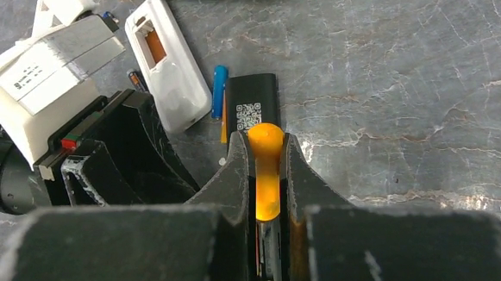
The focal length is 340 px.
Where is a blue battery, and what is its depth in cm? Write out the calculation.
Pixel: (221, 71)
Edges: (218, 118), (221, 66)
Apparent size = √((221 - 218)² + (118 - 66)²) = 52 px
Real size ≈ 4.2 cm
Distance from the camera = focal length × real size / apparent size = 340 × 4.2 / 52 = 27.5 cm
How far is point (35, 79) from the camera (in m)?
0.146
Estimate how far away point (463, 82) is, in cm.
20.4
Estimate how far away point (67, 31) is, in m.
0.149
